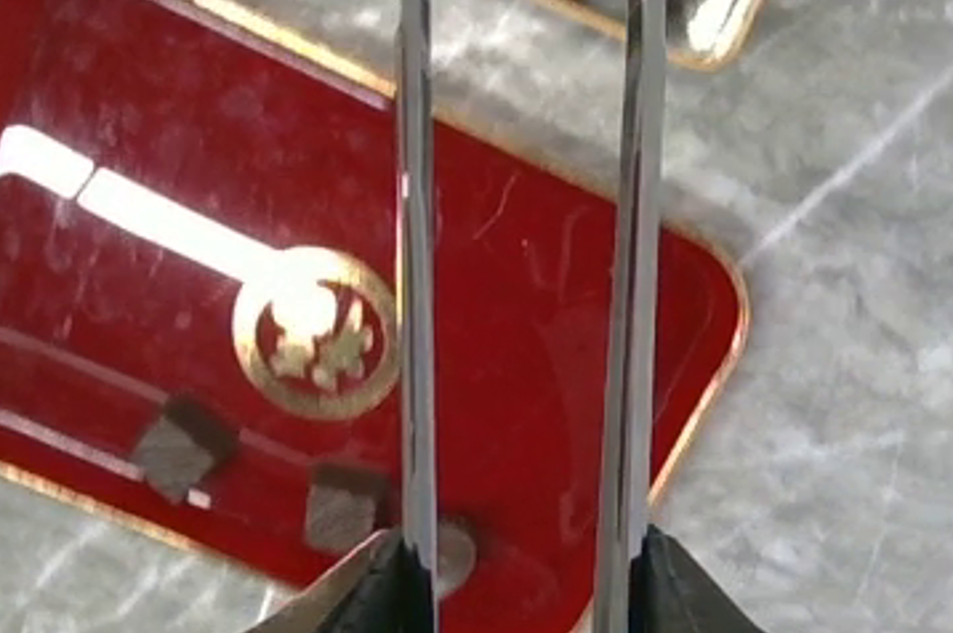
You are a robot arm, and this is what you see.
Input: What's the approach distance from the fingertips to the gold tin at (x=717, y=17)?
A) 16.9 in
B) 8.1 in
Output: B)
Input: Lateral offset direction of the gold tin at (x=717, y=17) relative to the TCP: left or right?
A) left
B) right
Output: B)
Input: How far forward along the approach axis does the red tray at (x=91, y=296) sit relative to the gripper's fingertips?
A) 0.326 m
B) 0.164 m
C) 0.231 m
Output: B)
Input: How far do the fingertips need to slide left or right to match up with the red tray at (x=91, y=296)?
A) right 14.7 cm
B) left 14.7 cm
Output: B)
